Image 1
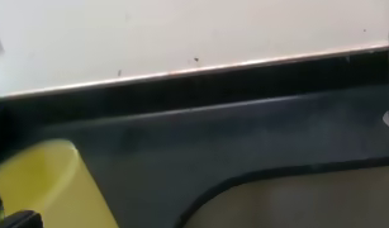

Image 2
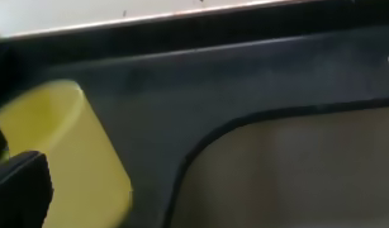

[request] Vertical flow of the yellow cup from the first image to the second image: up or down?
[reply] up
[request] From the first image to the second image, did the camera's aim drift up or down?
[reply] down
